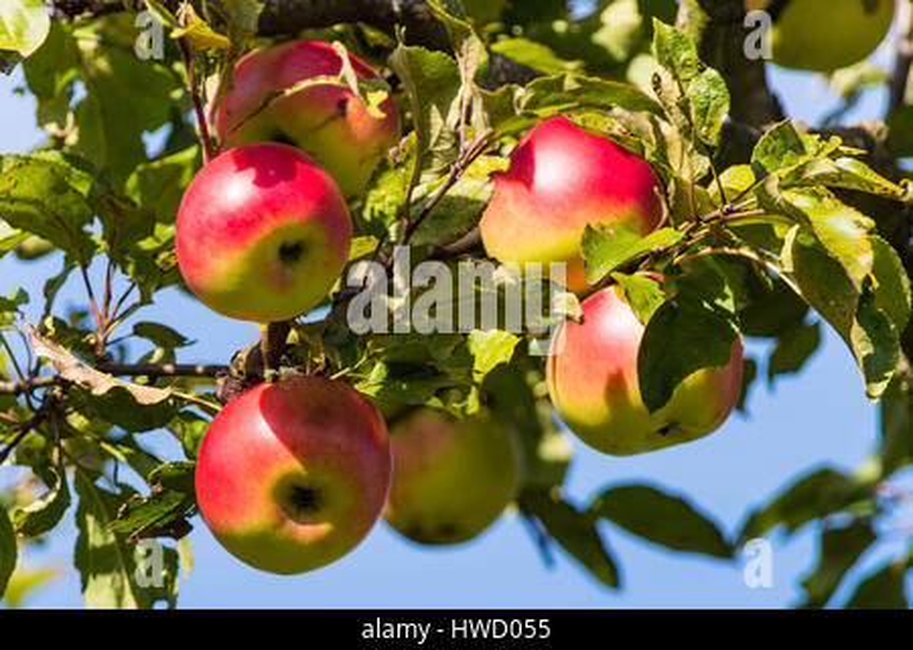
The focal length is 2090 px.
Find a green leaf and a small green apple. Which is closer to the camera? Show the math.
Green leaf: pixel (845, 307), depth: about 68.3 cm
Small green apple: pixel (449, 476), depth: about 103.7 cm
Compare the depths: 68.3 < 103.7
Answer: green leaf
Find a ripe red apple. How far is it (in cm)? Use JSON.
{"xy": [293, 474], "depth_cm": 71.1}
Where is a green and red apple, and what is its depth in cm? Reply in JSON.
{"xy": [615, 386], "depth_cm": 77.0}
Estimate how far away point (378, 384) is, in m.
0.746
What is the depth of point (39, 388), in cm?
85.3
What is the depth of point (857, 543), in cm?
116.2
